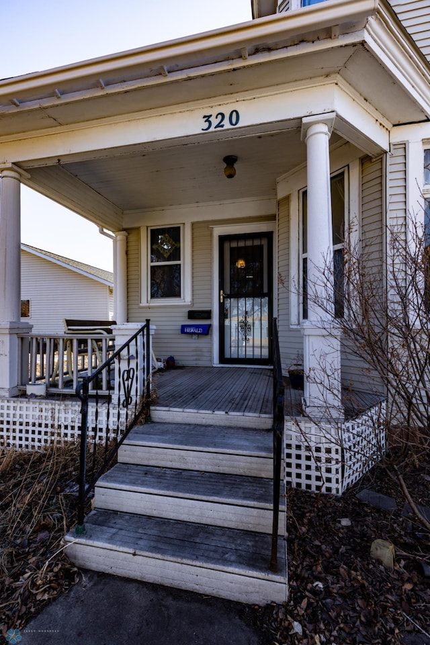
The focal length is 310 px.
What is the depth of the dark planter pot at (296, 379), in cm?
368.4
